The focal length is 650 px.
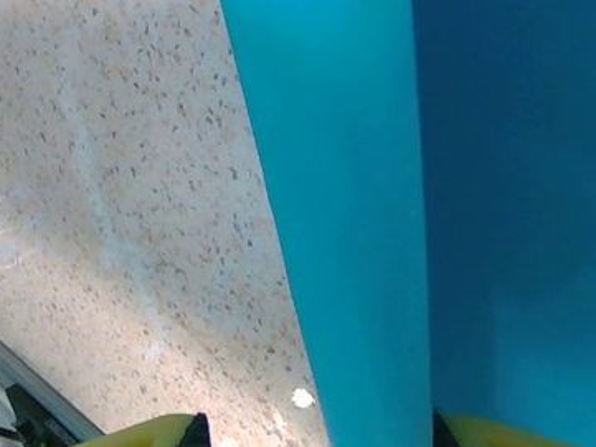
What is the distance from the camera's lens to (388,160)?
12.7 centimetres

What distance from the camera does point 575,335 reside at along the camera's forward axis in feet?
0.38

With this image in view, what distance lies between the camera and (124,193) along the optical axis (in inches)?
9.26

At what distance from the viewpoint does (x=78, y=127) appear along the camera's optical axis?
0.24m

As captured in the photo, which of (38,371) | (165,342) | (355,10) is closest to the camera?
(355,10)

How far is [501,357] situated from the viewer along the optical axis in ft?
0.42

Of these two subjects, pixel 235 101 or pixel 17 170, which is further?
pixel 17 170

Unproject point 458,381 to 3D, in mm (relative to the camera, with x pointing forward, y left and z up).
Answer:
(139, -34, -34)

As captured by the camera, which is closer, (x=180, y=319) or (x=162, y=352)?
(x=180, y=319)

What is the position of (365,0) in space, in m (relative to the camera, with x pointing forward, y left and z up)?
(0.116, -0.012, 0.041)

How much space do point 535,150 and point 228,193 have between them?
0.325 feet

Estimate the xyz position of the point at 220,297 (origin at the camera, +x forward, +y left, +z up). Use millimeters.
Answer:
(213, 25, -24)

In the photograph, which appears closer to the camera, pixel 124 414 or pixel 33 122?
pixel 33 122

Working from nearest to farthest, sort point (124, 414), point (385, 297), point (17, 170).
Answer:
point (385, 297) → point (17, 170) → point (124, 414)

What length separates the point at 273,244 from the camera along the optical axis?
0.18 meters

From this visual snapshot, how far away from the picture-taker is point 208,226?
0.657 feet

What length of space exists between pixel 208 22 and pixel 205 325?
11.2 centimetres

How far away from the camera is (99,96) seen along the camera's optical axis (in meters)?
0.22

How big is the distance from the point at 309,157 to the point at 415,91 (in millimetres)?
38

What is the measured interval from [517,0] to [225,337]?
6.18 inches

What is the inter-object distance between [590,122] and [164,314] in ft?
0.62

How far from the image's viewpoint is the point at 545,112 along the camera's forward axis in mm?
101
